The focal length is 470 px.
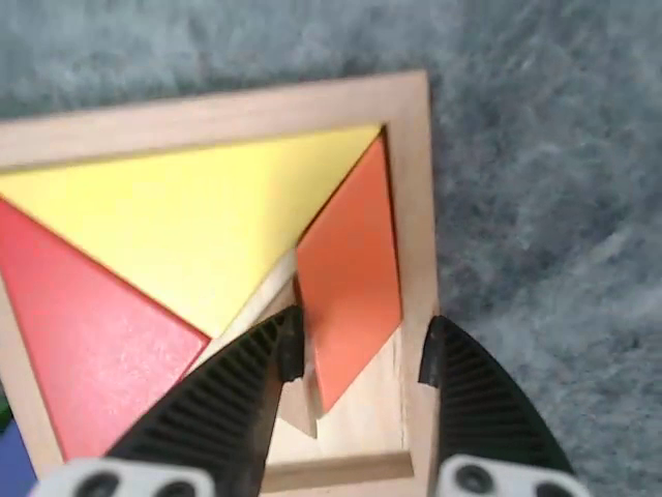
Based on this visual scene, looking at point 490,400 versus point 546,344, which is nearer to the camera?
point 490,400

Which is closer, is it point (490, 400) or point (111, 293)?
point (490, 400)

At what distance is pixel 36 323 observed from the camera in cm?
13.4

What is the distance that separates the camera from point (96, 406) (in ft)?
0.47

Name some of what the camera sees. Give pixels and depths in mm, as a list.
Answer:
- yellow triangle [198, 233]: 123 mm
- wooden tray [416, 155]: 114 mm

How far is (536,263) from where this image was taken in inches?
5.03

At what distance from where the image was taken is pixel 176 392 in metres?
0.09

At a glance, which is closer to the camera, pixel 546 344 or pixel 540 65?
pixel 540 65

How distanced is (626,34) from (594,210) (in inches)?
1.66

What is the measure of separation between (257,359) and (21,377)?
0.08 meters

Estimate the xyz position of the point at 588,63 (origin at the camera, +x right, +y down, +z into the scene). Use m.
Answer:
(0.062, -0.043, 0.112)

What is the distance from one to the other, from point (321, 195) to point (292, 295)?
30 mm

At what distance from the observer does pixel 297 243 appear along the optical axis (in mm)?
124

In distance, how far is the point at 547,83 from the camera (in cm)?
11.4

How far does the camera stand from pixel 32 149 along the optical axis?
118 millimetres

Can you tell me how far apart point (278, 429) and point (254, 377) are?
56 mm

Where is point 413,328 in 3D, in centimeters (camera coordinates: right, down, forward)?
(2.4, 2.3, 12.8)

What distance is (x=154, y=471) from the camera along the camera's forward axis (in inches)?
2.89
